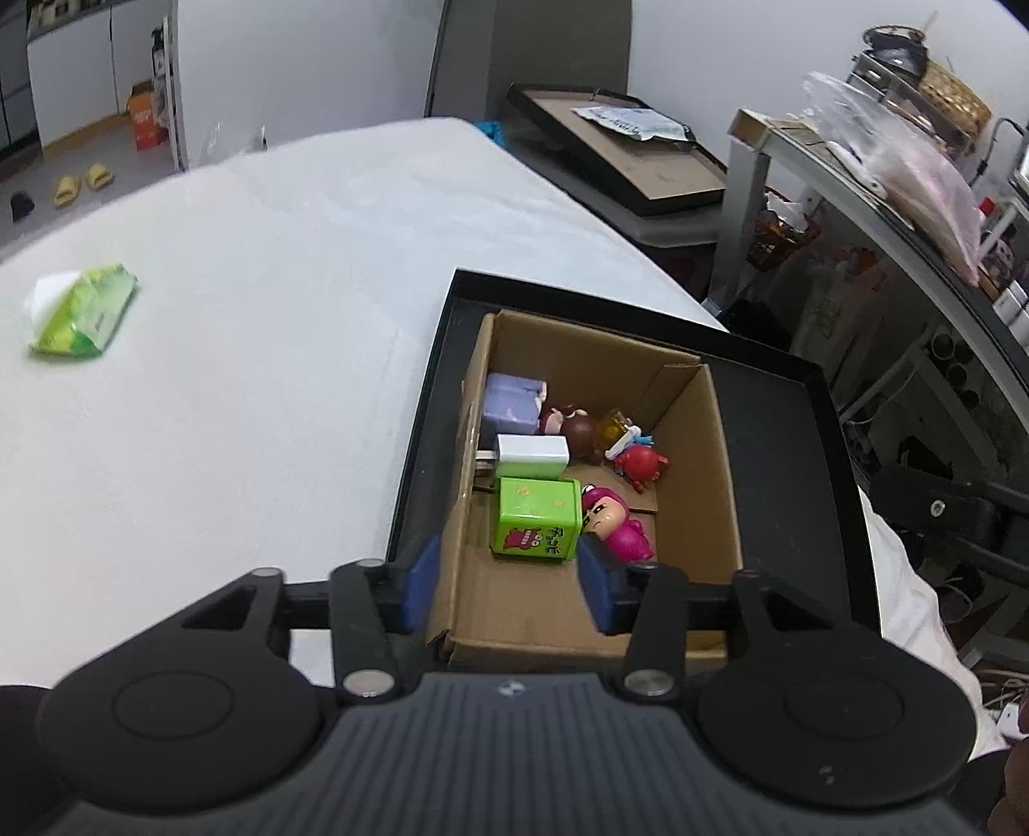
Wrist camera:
Input: Before I do anything, I need to know how wide the red figurine at <641, 465> is. Use m.
Output: 0.029
Input: Say which is nearer to the lens: the shallow black tray at <798, 506> or the pink figurine at <605, 512>.
Output: pink figurine
